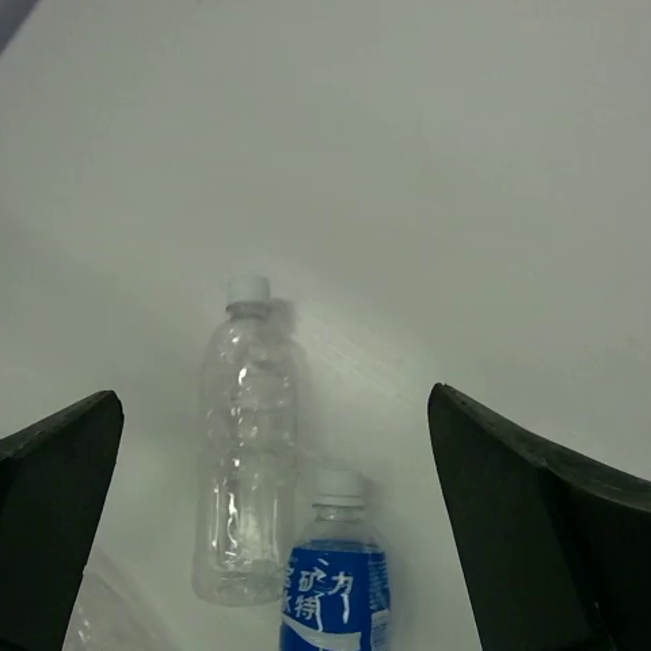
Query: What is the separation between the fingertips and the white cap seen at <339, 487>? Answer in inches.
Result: Roughly 7.7in.
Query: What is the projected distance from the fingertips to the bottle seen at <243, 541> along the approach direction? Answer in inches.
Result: Roughly 1.8in.
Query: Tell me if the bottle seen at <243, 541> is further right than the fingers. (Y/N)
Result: N.
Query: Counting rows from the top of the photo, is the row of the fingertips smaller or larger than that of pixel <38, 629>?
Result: Smaller.
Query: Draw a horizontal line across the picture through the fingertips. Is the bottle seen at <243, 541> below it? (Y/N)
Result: Y.
